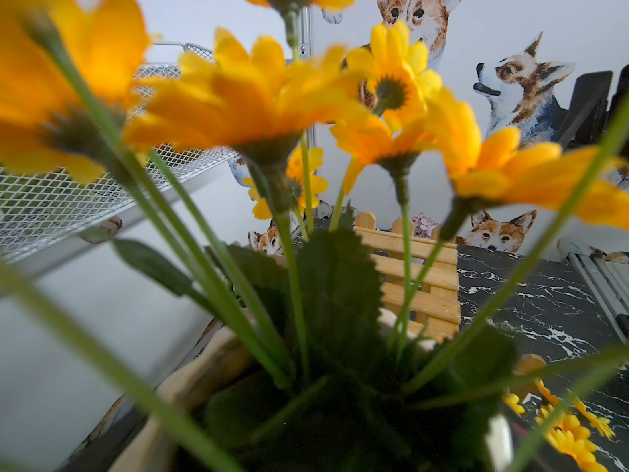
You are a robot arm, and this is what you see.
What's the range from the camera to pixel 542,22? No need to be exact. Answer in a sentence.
Its depth is about 52 cm.

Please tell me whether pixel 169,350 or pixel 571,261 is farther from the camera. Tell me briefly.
Farther: pixel 571,261

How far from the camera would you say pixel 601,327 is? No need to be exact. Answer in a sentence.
The camera is 50 cm from pixel 601,327.

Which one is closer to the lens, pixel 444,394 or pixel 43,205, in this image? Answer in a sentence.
It looks like pixel 444,394 is nearer.

